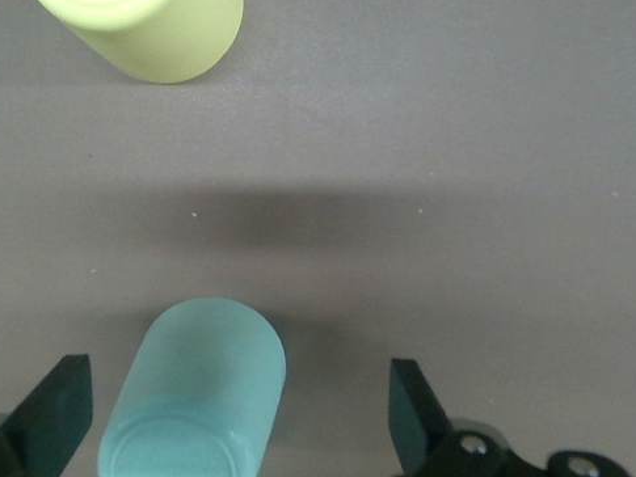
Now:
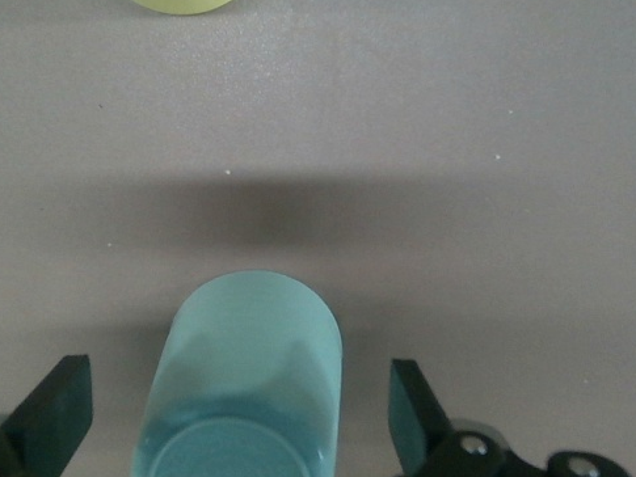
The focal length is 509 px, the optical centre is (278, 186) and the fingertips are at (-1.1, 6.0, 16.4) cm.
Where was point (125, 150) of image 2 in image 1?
[111, 189]
